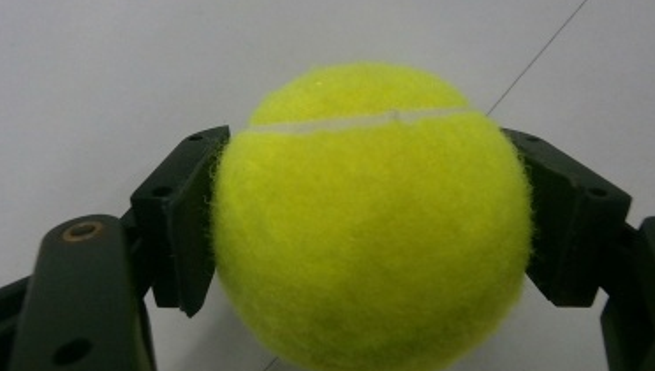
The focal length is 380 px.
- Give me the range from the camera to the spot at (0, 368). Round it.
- about 7 centimeters
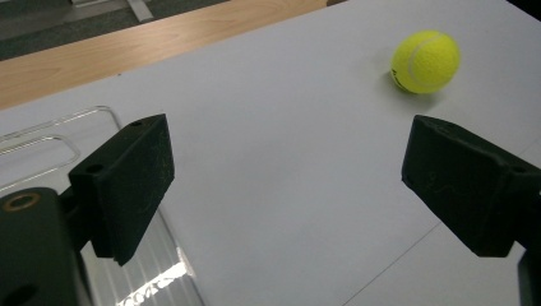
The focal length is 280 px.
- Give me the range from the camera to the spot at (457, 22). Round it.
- about 41 centimeters
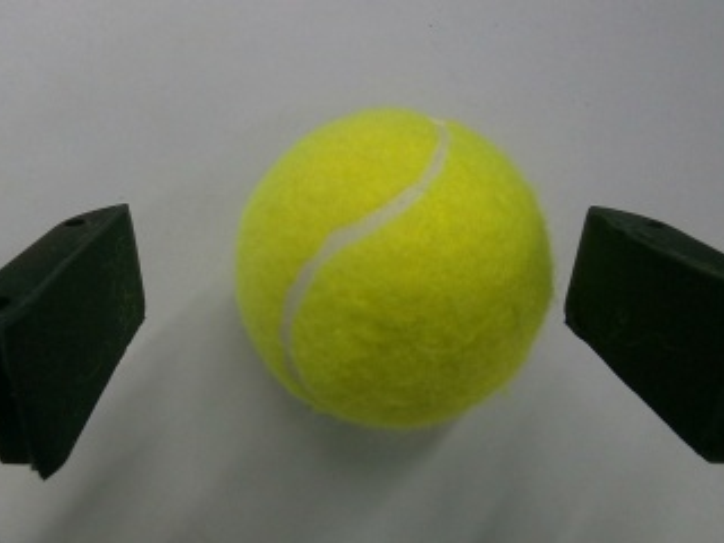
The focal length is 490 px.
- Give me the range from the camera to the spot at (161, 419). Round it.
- about 12 centimeters
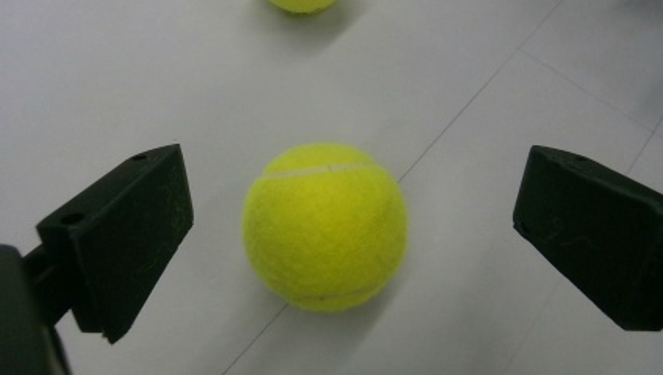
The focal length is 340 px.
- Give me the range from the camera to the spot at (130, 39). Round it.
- about 21 centimeters
